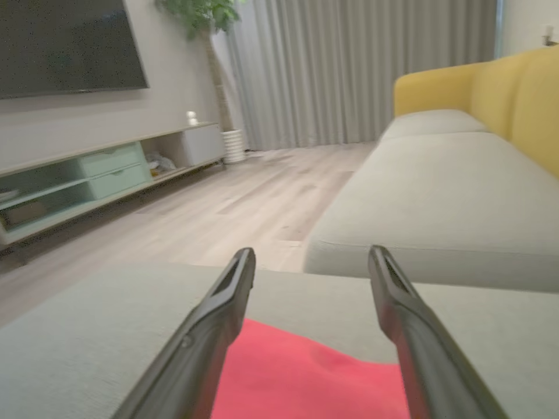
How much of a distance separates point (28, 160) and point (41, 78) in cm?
51.8

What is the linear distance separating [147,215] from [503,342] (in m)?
2.189

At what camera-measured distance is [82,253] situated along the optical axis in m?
1.657

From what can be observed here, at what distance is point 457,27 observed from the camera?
2.757m

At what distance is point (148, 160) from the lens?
2595 mm

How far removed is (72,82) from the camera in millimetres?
2107

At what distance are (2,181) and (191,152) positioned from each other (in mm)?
1324

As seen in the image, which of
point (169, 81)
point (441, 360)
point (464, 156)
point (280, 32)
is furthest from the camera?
point (280, 32)

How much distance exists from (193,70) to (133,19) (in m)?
0.720

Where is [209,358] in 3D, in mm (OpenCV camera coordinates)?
(-17, 36, 69)

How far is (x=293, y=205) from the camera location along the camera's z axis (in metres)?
1.765

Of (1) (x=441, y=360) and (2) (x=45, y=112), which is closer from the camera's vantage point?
(1) (x=441, y=360)

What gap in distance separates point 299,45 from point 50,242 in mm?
3122

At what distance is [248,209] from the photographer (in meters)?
1.847

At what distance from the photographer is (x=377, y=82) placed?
3.235 metres

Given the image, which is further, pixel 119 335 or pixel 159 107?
pixel 159 107

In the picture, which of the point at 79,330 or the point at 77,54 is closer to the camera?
the point at 79,330

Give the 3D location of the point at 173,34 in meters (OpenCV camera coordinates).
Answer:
(-1.032, -1.720, 3.028)

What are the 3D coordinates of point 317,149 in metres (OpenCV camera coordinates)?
(0.463, -0.733, 3.535)

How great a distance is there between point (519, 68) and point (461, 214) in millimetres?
1113

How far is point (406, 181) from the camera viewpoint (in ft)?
2.327

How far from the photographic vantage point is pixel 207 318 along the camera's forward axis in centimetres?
7.7

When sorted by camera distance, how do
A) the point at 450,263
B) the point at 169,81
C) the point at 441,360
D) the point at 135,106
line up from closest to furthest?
the point at 441,360, the point at 450,263, the point at 135,106, the point at 169,81
